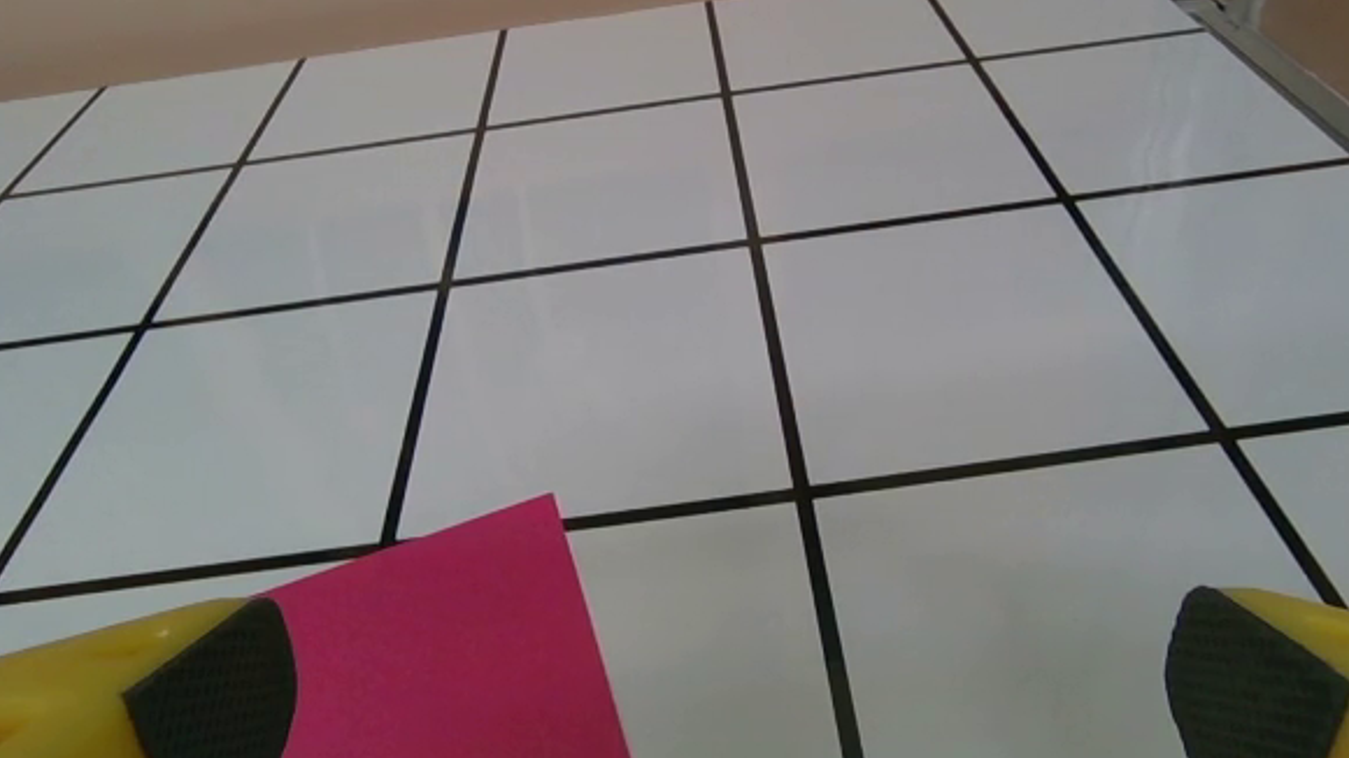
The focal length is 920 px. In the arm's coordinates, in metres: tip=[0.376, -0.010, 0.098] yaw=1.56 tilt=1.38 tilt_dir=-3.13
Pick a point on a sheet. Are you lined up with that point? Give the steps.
Sheet: at (457, 714)
Going straight down, the gripper lands: below the image
Gap right in the image ≈ -0.065 m
Gap up in the image ≈ 0.043 m
Image right, in the arm's axes = (cos(yaw), sin(yaw)) = (cos(1.56), sin(1.56)) = (0.011, 1.000)
Image up, in the arm's axes = (-sin(yaw), cos(yaw)) = (-1.000, 0.011)
Move = gap right × image right + gap up × image up = -0.065 × (0.011, 1.000) + 0.043 × (-1.000, 0.011) = (-0.044, -0.065) m
Goal = tip + move = (0.376, -0.010) + (-0.044, -0.065) = (0.332, -0.075) m
Distance to move = √((-0.044)² + (-0.065)²) = 0.078 m
Lined up (within 0.02 m)? 0.078 ≥ 0.02, so no
